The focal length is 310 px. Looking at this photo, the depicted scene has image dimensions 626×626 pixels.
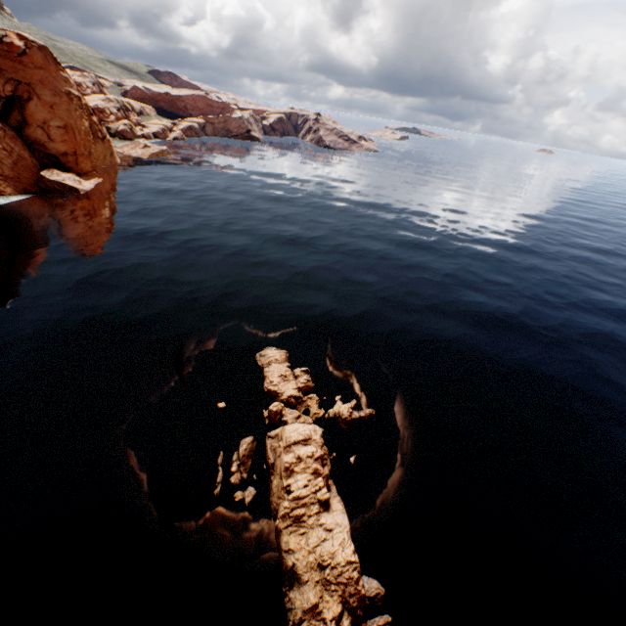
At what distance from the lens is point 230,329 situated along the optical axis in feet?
89.0

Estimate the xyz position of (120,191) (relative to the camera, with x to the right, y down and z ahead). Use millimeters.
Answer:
(-32507, -20596, 52938)

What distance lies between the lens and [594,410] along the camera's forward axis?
80.6 ft

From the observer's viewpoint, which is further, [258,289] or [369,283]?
[369,283]

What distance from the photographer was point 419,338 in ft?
96.3

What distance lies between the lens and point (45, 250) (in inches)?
1337

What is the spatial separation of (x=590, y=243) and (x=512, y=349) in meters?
51.8

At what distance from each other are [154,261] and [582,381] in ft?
143

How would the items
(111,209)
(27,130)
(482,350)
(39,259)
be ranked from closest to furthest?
1. (482,350)
2. (39,259)
3. (111,209)
4. (27,130)

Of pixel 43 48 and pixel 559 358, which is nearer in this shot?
pixel 559 358

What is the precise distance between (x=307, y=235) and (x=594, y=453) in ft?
128

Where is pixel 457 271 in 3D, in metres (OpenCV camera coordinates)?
(19.86, -5.72, 43.09)

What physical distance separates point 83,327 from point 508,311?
41.9m

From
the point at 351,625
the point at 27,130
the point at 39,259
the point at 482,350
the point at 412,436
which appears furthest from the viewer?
the point at 27,130

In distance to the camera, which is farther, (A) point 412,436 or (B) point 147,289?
(B) point 147,289

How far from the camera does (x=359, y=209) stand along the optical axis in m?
61.5

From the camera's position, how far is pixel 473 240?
5503 centimetres

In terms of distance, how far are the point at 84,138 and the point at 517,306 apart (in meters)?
73.8

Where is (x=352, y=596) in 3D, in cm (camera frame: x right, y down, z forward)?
(162, 1158, 1280)

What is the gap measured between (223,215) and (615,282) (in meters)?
60.8

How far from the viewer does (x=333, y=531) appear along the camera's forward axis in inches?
566

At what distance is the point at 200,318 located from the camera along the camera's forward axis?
27.8 metres

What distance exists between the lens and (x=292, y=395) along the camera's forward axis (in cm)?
2111
